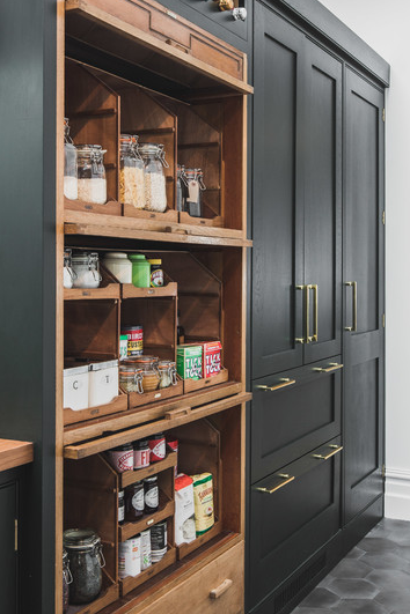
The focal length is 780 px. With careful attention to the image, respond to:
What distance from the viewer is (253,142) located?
2594mm

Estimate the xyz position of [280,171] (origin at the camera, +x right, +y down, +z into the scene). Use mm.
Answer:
(277, -496, 2834)

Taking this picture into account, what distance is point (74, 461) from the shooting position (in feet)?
6.70

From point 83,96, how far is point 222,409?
1.03 meters

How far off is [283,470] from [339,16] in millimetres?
2579

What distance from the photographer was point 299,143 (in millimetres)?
2989

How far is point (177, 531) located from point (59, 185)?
3.67 feet

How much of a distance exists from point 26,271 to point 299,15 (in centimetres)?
179

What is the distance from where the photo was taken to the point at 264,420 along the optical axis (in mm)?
2750

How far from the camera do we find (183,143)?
2.62 m

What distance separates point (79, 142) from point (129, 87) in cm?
34

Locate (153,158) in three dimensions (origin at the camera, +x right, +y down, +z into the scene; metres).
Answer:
(-0.14, -0.42, 2.17)

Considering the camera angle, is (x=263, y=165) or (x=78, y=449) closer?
(x=78, y=449)

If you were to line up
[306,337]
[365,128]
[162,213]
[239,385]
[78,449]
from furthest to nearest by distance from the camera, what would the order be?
[365,128]
[306,337]
[239,385]
[162,213]
[78,449]

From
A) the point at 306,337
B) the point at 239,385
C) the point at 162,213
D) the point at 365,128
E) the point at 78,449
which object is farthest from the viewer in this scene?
the point at 365,128

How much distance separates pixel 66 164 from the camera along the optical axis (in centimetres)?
177

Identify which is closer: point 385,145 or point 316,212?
point 316,212

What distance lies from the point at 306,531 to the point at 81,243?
1612 mm

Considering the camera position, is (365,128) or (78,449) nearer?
(78,449)

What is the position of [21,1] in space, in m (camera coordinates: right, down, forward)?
(-0.39, -0.65, 1.64)

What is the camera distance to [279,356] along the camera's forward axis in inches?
112

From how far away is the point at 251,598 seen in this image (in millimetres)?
2664

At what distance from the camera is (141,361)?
2148mm
